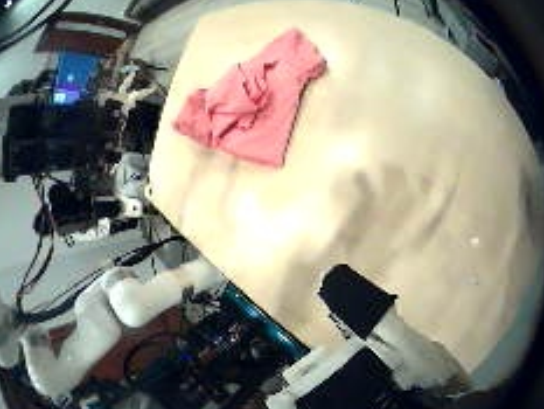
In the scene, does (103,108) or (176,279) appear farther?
(176,279)

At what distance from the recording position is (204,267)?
0.46 meters

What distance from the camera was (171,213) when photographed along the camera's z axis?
1.739ft

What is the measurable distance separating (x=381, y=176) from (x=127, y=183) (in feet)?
4.89

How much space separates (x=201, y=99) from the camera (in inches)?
14.03

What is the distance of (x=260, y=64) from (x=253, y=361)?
805 mm

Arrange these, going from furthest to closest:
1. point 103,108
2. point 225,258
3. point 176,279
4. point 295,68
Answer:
point 225,258 → point 176,279 → point 295,68 → point 103,108

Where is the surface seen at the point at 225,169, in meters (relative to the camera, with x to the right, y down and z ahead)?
(-0.111, -0.087, 0.416)

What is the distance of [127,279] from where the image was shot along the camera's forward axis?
11.19 inches

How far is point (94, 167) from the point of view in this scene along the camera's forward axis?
0.15 m

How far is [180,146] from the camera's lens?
0.48m

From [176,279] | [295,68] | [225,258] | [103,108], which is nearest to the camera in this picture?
[103,108]

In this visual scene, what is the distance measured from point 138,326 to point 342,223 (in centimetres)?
47.0

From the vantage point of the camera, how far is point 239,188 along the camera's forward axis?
15.92 inches

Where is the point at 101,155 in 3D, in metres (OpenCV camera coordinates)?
(-0.204, -0.070, 0.149)

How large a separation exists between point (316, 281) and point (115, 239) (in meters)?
2.36

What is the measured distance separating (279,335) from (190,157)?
57.8cm

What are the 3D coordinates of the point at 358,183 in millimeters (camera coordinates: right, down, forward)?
(150, -38, 300)

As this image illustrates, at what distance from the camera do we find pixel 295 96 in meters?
0.30

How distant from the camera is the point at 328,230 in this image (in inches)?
12.87

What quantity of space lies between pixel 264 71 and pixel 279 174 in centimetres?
21.5

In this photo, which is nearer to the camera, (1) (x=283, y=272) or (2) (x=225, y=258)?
(1) (x=283, y=272)
